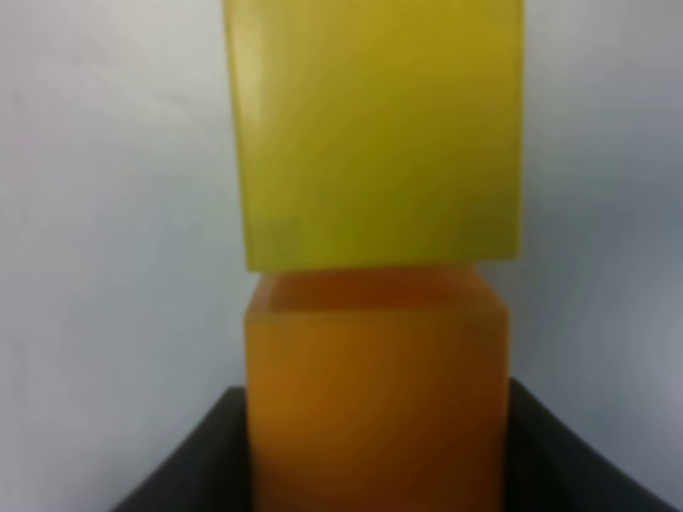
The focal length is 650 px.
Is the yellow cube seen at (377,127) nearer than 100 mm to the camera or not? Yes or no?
Yes.
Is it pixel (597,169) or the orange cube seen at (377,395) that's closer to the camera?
orange cube seen at (377,395)
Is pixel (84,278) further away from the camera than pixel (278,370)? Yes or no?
Yes.
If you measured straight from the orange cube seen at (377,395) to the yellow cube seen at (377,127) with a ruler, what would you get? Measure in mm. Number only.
41
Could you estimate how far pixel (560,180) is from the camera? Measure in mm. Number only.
130
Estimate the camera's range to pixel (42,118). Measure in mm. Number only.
125
